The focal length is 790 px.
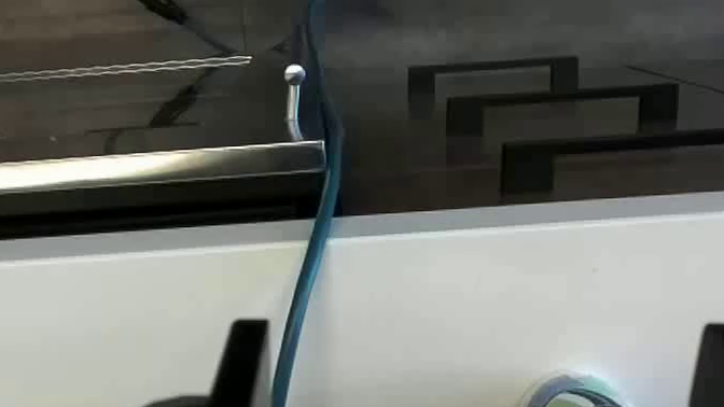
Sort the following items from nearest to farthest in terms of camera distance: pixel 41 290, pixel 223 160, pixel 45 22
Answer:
pixel 41 290
pixel 223 160
pixel 45 22

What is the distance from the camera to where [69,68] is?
1203 millimetres

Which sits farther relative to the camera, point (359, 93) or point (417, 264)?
point (359, 93)

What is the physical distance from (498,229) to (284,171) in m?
0.13

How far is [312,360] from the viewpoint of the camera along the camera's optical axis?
0.44 metres

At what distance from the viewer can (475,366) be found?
0.45 m

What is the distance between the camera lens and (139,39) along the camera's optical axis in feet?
3.95

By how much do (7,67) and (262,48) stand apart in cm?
38.7

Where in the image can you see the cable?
[314, 265]

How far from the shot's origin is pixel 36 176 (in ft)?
1.50

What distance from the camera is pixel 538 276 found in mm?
436

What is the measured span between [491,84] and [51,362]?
2.569 feet

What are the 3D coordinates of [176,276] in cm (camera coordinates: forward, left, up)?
(42.2, 10.1, -3.9)

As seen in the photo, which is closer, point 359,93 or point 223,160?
point 223,160

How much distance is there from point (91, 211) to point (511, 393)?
0.27 meters

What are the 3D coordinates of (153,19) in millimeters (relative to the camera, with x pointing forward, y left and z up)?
(1200, 313, 273)

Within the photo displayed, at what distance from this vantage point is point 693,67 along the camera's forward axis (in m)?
1.20

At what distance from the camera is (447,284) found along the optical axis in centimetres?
43.4
